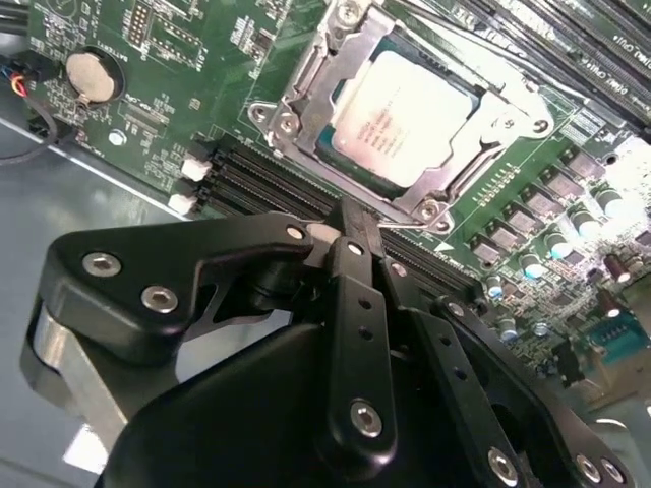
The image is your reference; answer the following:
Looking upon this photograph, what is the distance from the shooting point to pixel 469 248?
7.51 inches

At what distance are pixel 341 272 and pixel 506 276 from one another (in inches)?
5.00

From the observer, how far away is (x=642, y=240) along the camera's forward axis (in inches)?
6.80

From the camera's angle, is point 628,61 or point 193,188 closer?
point 628,61

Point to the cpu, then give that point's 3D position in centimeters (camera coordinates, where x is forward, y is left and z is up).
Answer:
(404,114), at (15.0, -3.0, 4.7)

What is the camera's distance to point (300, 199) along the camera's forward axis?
18.7 centimetres

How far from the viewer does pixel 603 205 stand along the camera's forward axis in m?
0.16

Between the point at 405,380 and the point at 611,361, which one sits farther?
the point at 611,361

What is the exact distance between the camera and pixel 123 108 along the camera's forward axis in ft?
0.58

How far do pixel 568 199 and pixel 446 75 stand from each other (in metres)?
0.08

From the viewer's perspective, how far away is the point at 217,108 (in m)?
0.17

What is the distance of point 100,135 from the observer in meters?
0.19

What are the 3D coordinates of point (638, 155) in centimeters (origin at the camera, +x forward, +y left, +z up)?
(15.3, -12.1, 3.3)

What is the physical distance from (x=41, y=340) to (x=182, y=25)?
0.415ft

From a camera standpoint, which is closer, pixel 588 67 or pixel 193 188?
pixel 588 67

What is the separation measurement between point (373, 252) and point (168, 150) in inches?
4.43

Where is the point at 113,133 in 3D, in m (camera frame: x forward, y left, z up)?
(0.182, 0.096, 0.049)

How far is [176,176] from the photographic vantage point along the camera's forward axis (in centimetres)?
19.3

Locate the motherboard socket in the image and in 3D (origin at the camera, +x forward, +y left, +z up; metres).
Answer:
(296, 97), at (0.156, 0.011, 0.056)
